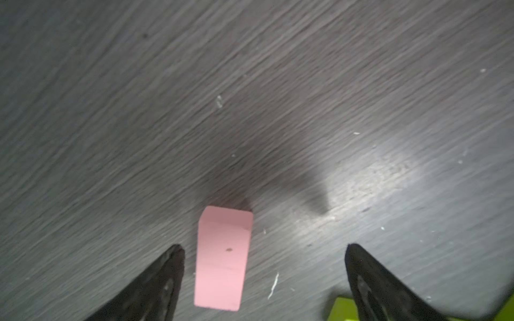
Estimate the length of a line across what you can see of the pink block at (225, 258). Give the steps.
True size ≈ 2.8 cm
Edge pixels: (196, 255), (247, 261)
Size in the image = √((247 - 196)² + (261 - 255)²) = 51 px
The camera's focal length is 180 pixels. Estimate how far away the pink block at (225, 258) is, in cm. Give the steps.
Distance = focal length × true size / size in the image = 180 × 2.8 / 51 = 9.9 cm
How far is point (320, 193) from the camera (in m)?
0.105
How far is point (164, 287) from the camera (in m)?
0.084
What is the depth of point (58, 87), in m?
0.091
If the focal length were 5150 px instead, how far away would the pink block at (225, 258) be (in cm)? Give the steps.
Distance = focal length × true size / size in the image = 5150 × 2.8 / 51 = 282.7 cm
